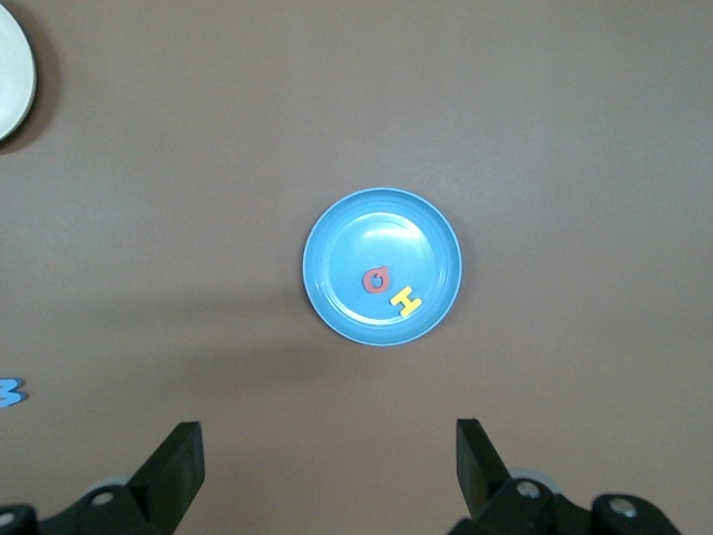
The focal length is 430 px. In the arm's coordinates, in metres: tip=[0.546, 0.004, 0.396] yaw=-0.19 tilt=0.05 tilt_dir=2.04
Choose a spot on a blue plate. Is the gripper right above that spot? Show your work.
Blue plate: pixel (382, 264)
Where the gripper would land: (356, 292)
Error right in the picture ≈ 0.033 m
Error up in the picture ≈ 0.035 m
Picture right, in the arm's axes = (cos(yaw), sin(yaw)) = (cos(-0.19), sin(-0.19)) = (0.982, -0.189)
Picture up, in the arm's axes = (-sin(yaw), cos(yaw)) = (0.189, 0.982)
Move = error right * picture right + error up * picture up = 0.033 * (0.982, -0.189) + 0.035 * (0.189, 0.982) = (0.039, 0.028) m
Goal = tip + move = (0.546, 0.004) + (0.039, 0.028) = (0.585, 0.032) m
Distance to move = sqrt(0.039^2 + 0.028^2) = 0.048 m
Lined up (within 0.02 m)? 0.048 >= 0.02, so no
